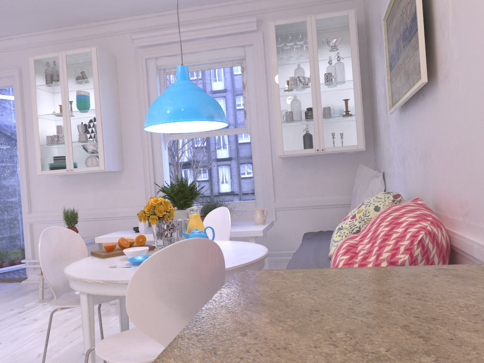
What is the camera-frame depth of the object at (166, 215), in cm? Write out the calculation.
Edges: (148, 220), (174, 212)
Physical span across the line of sight ≈ 29.3 cm
Span in pixels = √((174 - 148)² + (220 - 212)²) = 27 px
Focal length ≈ 420 px
Depth = focal length · physical span / span in pixels = 420 · 29.3 / 27 = 455.8 cm
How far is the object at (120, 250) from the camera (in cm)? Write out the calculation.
Edges: (90, 255), (155, 247)
Physical span across the line of sight ≈ 41.7 cm
Span in pixels = √((155 - 90)² + (255 - 247)²) = 65 px
Depth = focal length · physical span / span in pixels = 420 · 41.7 / 65 = 269.4 cm
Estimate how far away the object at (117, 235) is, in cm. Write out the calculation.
Edges: (98, 244), (139, 233)
Physical span across the line of sight ≈ 27.6 cm
Span in pixels = √((139 - 98)² + (244 - 233)²) = 42 px
Depth = focal length · physical span / span in pixels = 420 · 27.6 / 42 = 276.0 cm
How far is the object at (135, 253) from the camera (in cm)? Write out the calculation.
Edges: (123, 252), (148, 247)
Physical span across the line of sight ≈ 15.0 cm
Span in pixels = √((148 - 123)² + (252 - 247)²) = 25 px
Depth = focal length · physical span / span in pixels = 420 · 15.0 / 25 = 252.0 cm
